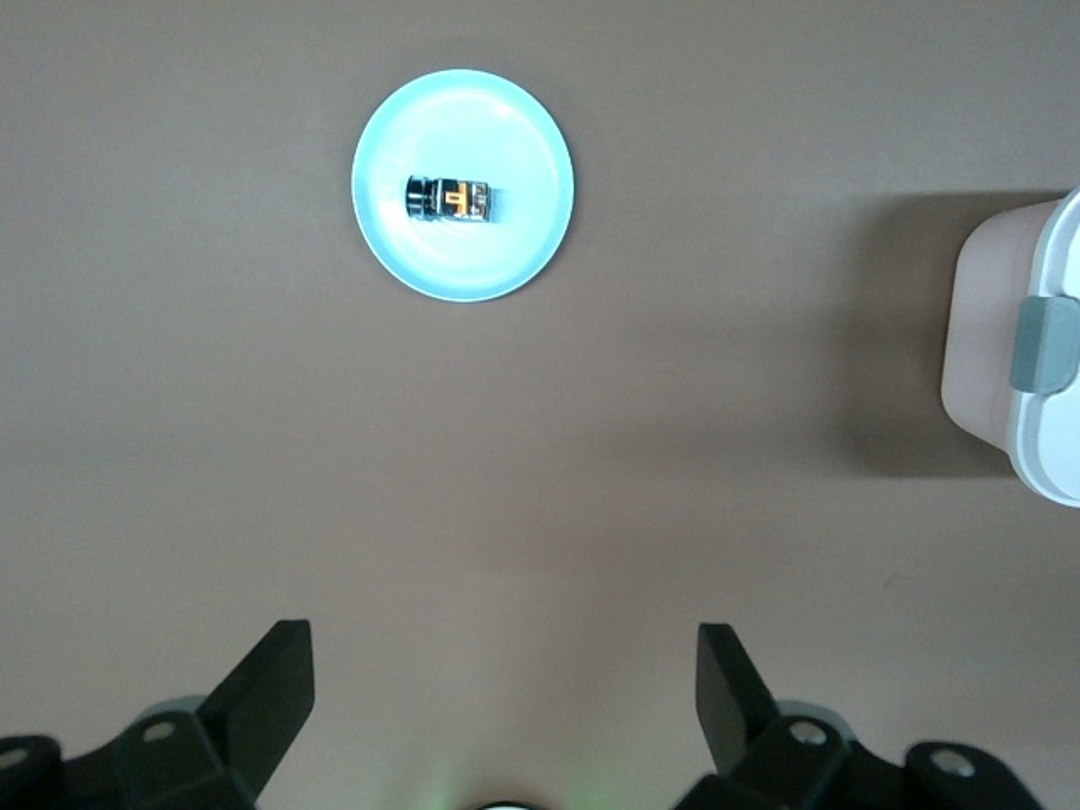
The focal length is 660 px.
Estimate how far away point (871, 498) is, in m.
0.623
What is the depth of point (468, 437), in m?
0.609
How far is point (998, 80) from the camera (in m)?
0.542
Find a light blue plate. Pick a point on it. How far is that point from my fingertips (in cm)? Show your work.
Where the fingertips would meet: at (504, 659), depth: about 16.4 cm
Light blue plate: at (463, 125), depth: about 54.5 cm
Ahead = object depth - fingertip depth = 54.5 - 16.4 = 38.1 cm
Right of the fingertips: about -5.8 cm
Down from the fingertips: about -30.2 cm
Total distance = sqrt(ahead^2 + right^2 + down^2) = sqrt(38.1^2 + (-5.8)^2 + (-30.2)^2) = 49.0 cm
